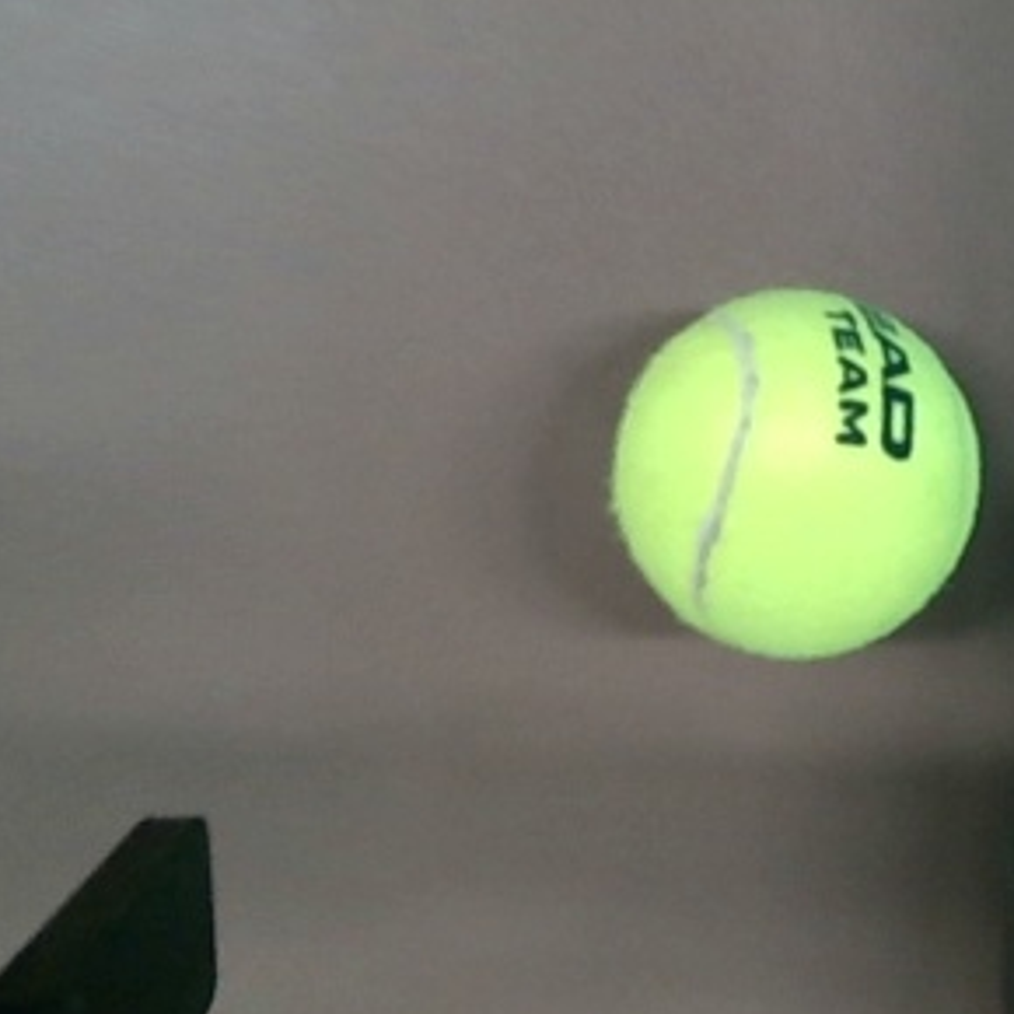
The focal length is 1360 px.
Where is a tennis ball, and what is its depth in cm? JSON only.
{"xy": [795, 445], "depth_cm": 22.9}
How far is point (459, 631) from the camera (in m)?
0.28
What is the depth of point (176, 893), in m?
0.14
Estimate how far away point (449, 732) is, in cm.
28.4
